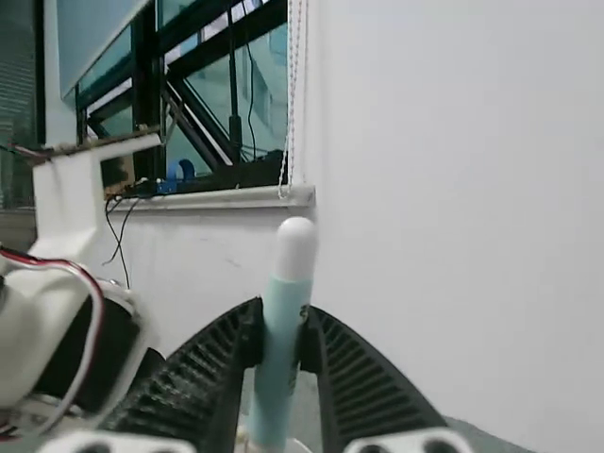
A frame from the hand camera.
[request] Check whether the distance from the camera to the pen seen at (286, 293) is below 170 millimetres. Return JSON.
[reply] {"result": true}
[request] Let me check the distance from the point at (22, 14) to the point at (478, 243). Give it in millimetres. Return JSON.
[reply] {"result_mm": 2841}
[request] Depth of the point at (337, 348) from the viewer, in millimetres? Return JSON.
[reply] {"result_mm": 105}
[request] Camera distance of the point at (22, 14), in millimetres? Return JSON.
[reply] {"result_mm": 2329}
